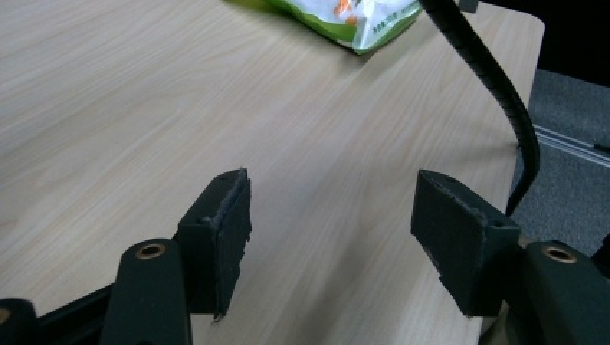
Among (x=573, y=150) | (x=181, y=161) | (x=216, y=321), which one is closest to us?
(x=216, y=321)

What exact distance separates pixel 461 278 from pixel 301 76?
0.218 metres

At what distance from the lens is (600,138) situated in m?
1.121

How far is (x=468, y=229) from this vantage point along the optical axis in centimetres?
7.5

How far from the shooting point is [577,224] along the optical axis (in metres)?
0.899

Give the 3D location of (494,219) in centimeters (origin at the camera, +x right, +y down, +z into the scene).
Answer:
(4.4, 1.1, 7.2)

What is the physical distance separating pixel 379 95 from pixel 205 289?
21.7cm

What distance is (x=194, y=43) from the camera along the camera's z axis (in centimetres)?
29.0

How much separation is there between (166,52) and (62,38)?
0.102 metres

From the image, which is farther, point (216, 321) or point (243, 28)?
point (243, 28)

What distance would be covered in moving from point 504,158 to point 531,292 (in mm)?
180

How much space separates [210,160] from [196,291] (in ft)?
0.465

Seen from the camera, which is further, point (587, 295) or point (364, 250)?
point (364, 250)

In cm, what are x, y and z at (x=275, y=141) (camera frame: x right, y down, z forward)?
(-1.9, -2.1, 21.6)

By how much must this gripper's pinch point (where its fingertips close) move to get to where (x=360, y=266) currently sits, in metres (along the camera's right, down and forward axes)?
(0.019, 0.043, 0.050)

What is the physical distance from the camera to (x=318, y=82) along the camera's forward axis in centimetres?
25.9

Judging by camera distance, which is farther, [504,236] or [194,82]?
[194,82]

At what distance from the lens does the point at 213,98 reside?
0.242 metres

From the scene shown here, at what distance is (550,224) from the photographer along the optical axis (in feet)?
2.945

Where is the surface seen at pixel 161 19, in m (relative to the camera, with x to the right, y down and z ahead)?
(-0.145, -0.156, 0.316)

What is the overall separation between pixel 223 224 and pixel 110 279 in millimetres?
119

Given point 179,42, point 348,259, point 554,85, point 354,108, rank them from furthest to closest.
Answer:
1. point 554,85
2. point 179,42
3. point 354,108
4. point 348,259

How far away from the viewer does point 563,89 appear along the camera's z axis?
1.296m

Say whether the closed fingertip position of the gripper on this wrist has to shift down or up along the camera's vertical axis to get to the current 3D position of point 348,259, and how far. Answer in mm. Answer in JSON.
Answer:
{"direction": "down", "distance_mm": 40}

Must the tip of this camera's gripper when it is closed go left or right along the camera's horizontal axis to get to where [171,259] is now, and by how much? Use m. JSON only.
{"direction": "left", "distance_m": 0.038}

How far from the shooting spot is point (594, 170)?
1.026 m

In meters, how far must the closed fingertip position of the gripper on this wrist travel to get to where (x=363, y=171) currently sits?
0.094
